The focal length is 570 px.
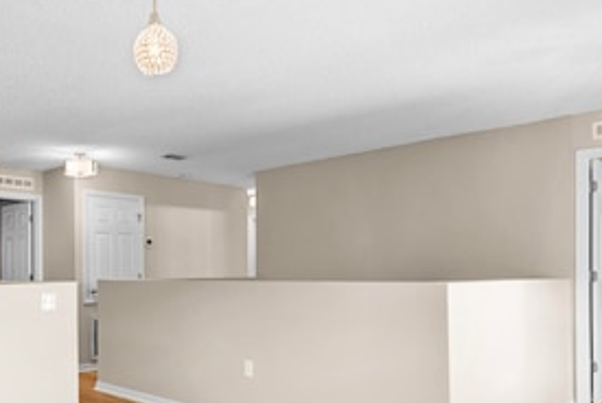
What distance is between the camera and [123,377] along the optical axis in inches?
194

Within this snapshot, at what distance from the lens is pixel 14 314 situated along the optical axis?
3.38 meters

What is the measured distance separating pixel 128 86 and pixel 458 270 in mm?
3523

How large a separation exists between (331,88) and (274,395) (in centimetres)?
222

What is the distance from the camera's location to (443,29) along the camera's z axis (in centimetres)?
348

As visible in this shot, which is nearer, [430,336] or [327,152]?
[430,336]

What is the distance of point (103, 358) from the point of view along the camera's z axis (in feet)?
16.9

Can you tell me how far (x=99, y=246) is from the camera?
658 cm

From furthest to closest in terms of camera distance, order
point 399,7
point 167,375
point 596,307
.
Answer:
point 596,307 > point 167,375 > point 399,7

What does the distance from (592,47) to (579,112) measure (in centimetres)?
157

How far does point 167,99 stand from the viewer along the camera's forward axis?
4.34 metres

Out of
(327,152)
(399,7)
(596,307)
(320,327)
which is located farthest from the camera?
(327,152)

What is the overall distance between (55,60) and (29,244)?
395cm

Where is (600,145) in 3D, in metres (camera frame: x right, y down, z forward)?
(2.28, -0.38, 5.33)

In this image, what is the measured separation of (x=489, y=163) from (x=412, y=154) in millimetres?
732

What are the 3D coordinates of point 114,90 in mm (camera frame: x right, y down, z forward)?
(-1365, -790, 4031)

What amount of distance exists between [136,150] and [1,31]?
3026 millimetres

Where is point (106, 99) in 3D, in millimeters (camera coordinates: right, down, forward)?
(-1496, -765, 4206)

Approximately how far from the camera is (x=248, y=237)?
9.08 m

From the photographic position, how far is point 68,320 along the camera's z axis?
3712mm

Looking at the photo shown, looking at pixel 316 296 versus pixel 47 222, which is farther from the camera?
pixel 47 222

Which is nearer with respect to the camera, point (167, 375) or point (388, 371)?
point (388, 371)

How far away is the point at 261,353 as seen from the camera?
13.1 feet
